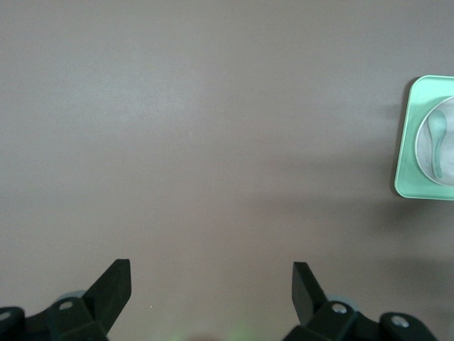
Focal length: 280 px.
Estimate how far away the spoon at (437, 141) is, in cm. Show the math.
True span ≈ 14.7 cm
Endpoints: (437, 109), (437, 177)
Apparent span = 177 - 109 = 68 px
Distance = focal length × true span / apparent span = 280 × 14.7 / 68 = 60.5 cm
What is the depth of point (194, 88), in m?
0.584
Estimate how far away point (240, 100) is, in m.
0.588
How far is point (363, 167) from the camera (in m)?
0.614
